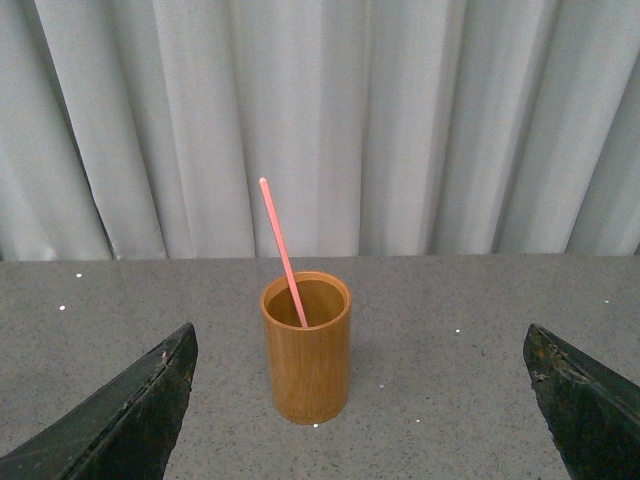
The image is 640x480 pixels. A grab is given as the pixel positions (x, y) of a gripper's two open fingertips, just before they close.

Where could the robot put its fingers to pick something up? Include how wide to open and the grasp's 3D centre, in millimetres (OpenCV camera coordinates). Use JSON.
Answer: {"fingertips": [[258, 300], [354, 297]], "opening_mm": 90, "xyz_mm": [-13, 51, 374]}

